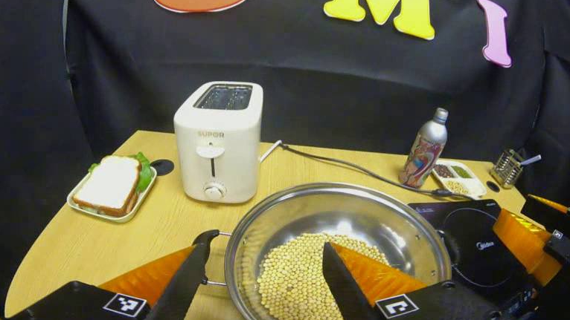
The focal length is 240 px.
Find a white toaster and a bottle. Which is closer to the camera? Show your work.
White toaster: at (217, 118), depth ≈ 28.9 cm
Bottle: at (432, 133), depth ≈ 34.8 cm
Depths: 28.9 < 34.8
Closer to the camera: white toaster
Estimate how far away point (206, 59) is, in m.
0.523
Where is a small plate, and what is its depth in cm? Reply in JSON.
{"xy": [98, 214], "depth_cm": 26.4}
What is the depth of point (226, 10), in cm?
46.0
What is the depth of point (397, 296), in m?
0.071
